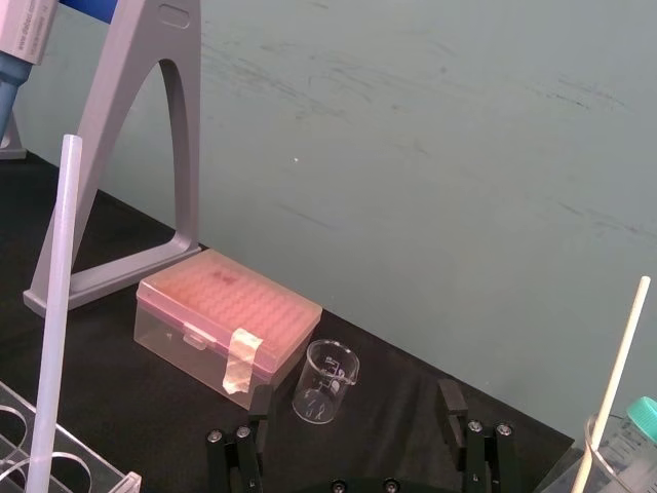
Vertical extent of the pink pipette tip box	55 millimetres
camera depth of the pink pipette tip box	276 millimetres
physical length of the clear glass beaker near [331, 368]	61 millimetres
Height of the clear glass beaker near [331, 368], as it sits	48 millimetres
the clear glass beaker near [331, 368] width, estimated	34 millimetres
